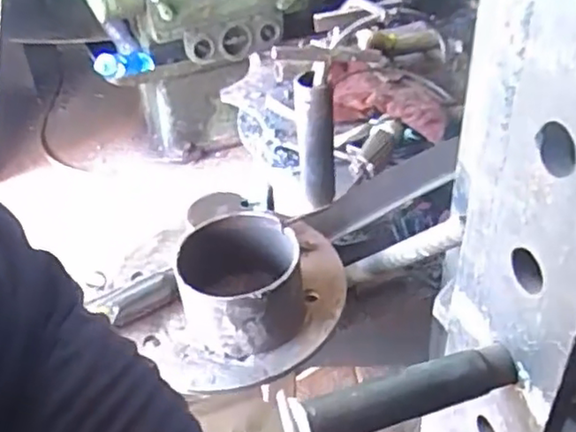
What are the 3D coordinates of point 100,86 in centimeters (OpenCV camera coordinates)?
(-78.2, -54.1, 268.7)

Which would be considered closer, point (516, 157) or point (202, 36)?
point (516, 157)

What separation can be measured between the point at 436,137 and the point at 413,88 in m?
0.113

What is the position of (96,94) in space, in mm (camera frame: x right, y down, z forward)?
(-799, -509, 2692)

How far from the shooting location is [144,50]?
2167 millimetres

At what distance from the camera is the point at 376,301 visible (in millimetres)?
744

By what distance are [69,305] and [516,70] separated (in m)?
0.281

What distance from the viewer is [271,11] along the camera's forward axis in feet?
6.967

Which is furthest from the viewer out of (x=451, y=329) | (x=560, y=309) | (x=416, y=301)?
(x=416, y=301)

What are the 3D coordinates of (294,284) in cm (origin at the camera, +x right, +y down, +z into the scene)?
(0.6, 5.9, 56.5)

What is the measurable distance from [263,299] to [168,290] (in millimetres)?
134

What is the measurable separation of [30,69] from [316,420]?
2.625 metres

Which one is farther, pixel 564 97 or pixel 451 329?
pixel 451 329

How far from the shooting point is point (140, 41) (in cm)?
213.2

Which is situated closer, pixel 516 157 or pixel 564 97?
pixel 564 97

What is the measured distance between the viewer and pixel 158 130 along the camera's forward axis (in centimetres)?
241.8

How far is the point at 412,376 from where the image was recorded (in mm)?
457

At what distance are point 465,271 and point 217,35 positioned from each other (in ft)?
5.525

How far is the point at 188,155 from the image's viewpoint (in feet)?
7.768

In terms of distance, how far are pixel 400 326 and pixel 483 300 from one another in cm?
25.2

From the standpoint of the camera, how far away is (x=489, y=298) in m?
0.475

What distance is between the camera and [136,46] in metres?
2.203

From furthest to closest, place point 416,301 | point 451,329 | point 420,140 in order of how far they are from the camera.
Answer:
point 420,140, point 416,301, point 451,329
